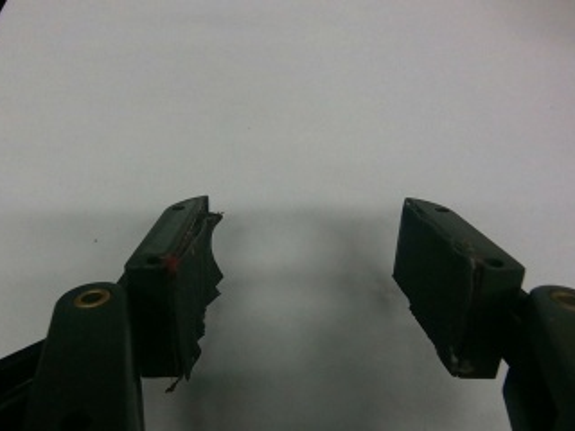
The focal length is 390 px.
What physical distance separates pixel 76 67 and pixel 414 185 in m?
0.140

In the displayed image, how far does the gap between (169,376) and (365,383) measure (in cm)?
5.2

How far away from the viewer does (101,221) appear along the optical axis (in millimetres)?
116

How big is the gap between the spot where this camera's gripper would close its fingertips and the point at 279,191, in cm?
2.2

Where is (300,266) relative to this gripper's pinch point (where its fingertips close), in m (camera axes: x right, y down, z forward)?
(0.000, 0.007, 0.001)

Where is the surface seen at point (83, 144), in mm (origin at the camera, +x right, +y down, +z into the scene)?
(-72, -25, 135)

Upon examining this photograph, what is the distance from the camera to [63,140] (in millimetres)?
135

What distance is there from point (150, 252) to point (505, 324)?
0.065 meters

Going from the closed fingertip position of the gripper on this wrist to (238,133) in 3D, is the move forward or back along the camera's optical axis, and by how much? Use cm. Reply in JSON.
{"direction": "forward", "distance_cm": 2.7}

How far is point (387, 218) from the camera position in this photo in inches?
4.84

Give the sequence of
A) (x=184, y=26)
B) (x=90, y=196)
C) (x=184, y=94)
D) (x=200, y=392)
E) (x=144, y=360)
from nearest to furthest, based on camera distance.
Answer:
(x=144, y=360) → (x=200, y=392) → (x=90, y=196) → (x=184, y=94) → (x=184, y=26)

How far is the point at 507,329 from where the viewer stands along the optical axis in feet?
0.229

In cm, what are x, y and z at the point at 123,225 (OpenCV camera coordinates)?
(-4.7, 0.3, 11.0)

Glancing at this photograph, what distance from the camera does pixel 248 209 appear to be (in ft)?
0.407

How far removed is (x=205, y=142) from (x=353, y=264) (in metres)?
0.066

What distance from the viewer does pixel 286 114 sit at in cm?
14.6

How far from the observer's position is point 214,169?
131 millimetres

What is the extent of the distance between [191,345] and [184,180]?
6.5 centimetres

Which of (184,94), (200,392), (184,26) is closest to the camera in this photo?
(200,392)

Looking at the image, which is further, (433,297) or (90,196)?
(90,196)

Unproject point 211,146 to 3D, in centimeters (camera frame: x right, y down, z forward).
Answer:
(-2.7, -2.4, 13.7)

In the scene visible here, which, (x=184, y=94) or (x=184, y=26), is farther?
(x=184, y=26)

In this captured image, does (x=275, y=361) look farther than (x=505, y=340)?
Yes

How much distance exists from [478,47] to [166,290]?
0.170 metres

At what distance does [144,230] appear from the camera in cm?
10.7

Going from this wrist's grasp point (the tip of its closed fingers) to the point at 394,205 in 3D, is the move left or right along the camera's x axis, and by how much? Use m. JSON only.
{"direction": "right", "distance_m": 0.029}

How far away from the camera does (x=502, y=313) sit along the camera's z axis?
69 millimetres
